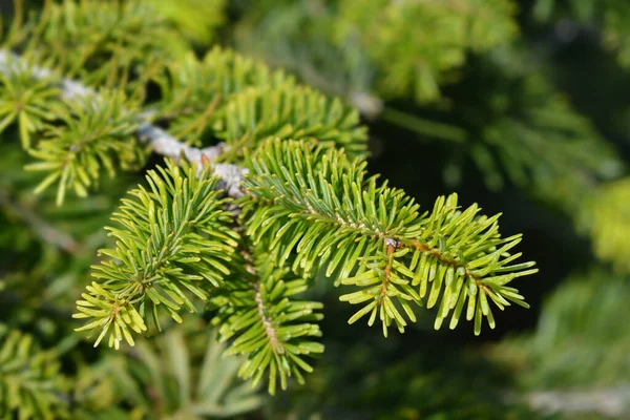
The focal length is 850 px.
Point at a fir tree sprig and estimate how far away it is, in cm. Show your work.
Pixel: (377, 236)
Edge pixels: (245, 180), (526, 306)
Size in the image = √((526 - 245)² + (306 - 180)²) = 308 px
Actual size ≈ 12.0 cm
Depth = focal length · actual size / size in the image = 850 · 12.0 / 308 = 33.1 cm
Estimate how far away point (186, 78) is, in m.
0.433
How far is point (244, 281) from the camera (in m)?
0.362
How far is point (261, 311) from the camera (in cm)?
35.7
